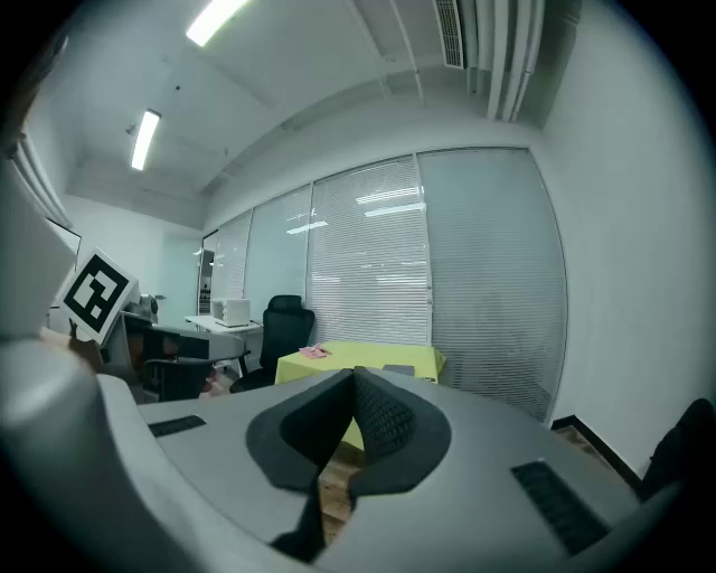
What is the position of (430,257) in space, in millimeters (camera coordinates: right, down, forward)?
(520, -187, 1159)

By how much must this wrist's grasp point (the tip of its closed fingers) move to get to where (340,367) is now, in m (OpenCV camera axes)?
(-0.076, 0.344, 0.642)

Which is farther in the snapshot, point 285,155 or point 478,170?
point 285,155

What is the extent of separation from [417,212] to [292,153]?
1.942m

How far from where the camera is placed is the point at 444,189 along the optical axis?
1156 mm

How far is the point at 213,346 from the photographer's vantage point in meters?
0.132

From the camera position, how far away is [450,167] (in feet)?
3.751

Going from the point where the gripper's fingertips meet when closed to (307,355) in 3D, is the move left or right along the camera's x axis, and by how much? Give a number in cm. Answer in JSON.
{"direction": "left", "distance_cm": 28.4}

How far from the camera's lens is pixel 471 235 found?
1.058 metres

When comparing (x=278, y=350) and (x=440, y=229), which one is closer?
(x=440, y=229)

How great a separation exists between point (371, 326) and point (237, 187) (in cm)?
321.8

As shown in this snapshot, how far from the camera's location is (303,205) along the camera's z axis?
1.676 m

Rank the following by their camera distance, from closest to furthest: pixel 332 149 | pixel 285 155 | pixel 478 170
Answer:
1. pixel 478 170
2. pixel 332 149
3. pixel 285 155

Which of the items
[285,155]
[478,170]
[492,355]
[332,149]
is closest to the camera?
[492,355]

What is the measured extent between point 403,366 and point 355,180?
1.581 meters

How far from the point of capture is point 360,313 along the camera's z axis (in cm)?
131.1

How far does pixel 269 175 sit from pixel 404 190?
78.21 inches

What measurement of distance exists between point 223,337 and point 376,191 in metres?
1.536

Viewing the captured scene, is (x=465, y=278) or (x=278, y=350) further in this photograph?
(x=278, y=350)

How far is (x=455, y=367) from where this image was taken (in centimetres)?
101.4

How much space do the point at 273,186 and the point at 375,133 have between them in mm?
1430

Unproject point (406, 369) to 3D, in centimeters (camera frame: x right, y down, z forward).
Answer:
(21.2, 37.6, 67.6)

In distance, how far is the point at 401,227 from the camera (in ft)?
4.140

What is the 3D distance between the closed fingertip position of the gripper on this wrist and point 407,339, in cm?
116.5

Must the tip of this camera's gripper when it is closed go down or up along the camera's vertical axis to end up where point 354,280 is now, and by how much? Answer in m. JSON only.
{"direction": "up", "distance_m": 0.081}

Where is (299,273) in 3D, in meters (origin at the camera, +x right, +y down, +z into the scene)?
(-0.570, -0.099, 1.584)

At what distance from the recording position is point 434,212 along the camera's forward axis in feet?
3.856
